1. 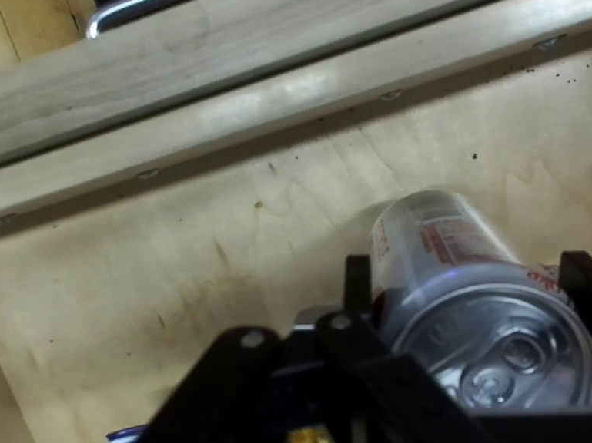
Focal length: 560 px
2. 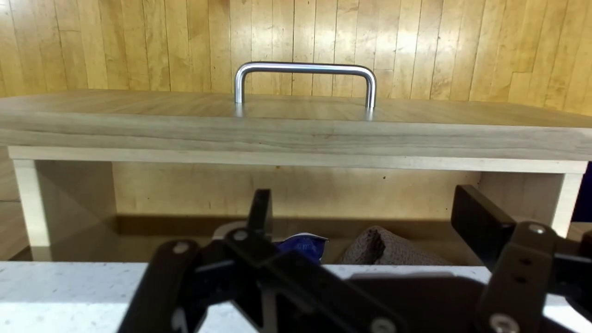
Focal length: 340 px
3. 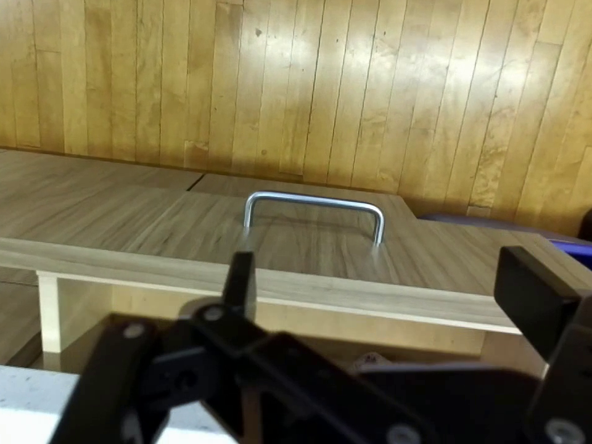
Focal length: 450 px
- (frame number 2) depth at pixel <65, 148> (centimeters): 19.5
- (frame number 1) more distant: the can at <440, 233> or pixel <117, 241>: pixel <117, 241>
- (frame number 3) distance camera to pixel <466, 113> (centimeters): 105.9
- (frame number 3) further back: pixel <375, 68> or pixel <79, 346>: pixel <375, 68>
